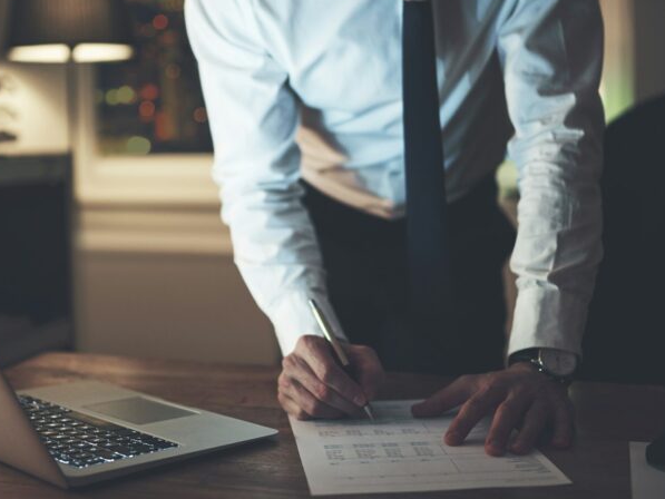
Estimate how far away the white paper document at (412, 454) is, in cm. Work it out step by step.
Edge pixels: (303, 473), (555, 464)
Real size: about 21.9 cm
Size in pixels = sqrt((555 - 303)^2 + (473 - 464)^2) = 252 px
Focal length: about 960 px
Distance from the camera = focal length * real size / size in pixels = 960 * 21.9 / 252 = 83.4 cm
